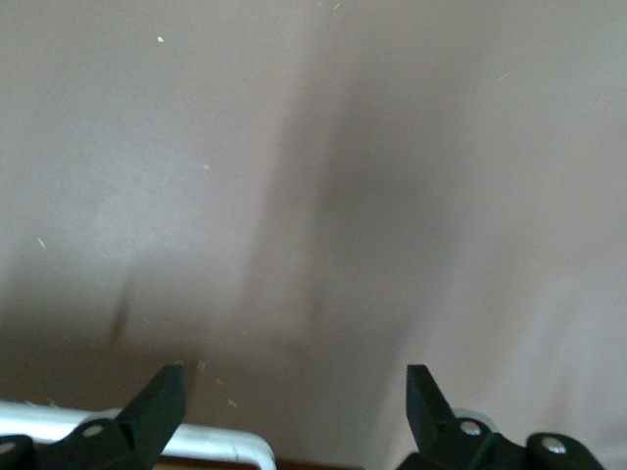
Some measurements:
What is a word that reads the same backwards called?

It is called a palindrome.

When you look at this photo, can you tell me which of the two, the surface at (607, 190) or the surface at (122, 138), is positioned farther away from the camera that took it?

The surface at (607, 190).

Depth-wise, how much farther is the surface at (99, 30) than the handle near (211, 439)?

~8.3 centimeters.

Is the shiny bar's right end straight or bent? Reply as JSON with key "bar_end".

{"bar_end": "bent"}

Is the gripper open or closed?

It is open.

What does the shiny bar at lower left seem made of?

It seems to be made of metal.

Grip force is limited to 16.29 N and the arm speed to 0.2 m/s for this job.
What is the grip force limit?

The grip force limit is 16.29 N.

